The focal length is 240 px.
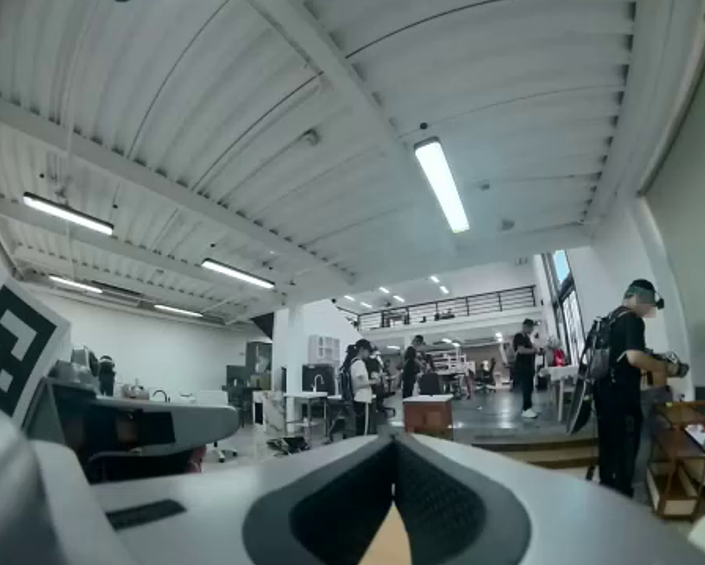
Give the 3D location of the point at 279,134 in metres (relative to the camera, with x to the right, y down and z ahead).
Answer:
(-0.592, -1.162, 1.773)

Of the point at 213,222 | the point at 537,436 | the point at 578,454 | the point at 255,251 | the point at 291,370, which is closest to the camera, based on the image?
the point at 578,454

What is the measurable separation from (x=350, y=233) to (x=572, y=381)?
12.032 feet

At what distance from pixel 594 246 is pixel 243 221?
4448mm

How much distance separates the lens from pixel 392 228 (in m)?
2.993

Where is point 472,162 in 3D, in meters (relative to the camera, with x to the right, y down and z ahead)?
(1.038, -1.116, 1.912)

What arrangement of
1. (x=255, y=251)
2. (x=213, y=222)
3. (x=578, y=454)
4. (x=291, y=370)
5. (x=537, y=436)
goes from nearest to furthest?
1. (x=578, y=454)
2. (x=537, y=436)
3. (x=213, y=222)
4. (x=255, y=251)
5. (x=291, y=370)

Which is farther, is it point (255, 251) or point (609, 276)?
point (255, 251)

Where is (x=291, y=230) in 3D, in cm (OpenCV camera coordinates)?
(-76.8, -66.1, 305.7)

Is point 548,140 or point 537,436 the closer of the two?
point 548,140

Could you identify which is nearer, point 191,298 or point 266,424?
point 266,424

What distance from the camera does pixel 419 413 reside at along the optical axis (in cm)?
266.8

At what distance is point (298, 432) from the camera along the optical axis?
13.207 ft

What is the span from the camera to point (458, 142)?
1744mm

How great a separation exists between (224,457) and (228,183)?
3.243 meters

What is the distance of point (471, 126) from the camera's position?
62.37 inches

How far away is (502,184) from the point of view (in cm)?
208.3

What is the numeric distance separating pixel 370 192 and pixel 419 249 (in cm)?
138.1

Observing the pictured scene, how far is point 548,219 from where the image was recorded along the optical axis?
8.002 feet

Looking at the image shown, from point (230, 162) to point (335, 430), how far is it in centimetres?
393.7

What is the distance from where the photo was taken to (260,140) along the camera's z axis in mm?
1819

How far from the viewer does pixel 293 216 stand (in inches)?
109.31

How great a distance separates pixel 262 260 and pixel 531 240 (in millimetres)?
3984
